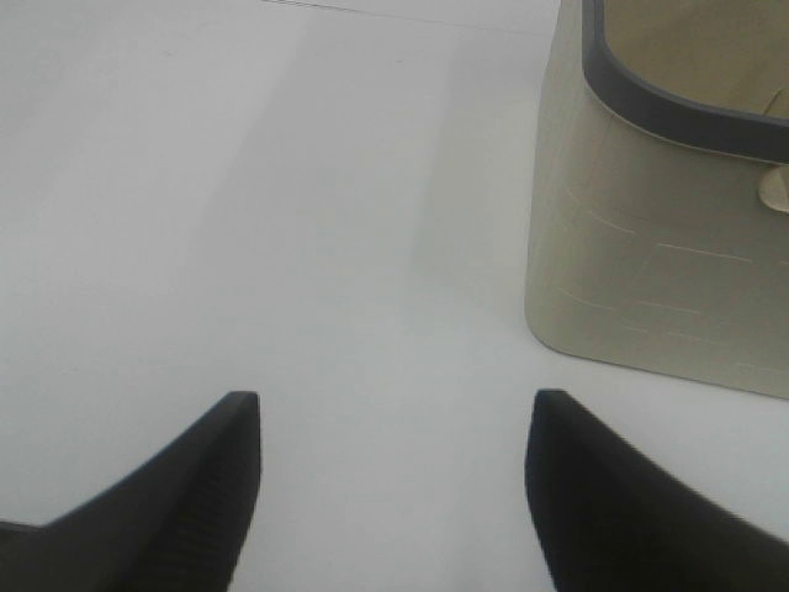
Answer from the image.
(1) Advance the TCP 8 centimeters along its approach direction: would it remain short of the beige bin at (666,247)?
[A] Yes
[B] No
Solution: [A] Yes
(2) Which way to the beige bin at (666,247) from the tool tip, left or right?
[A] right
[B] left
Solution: [A] right
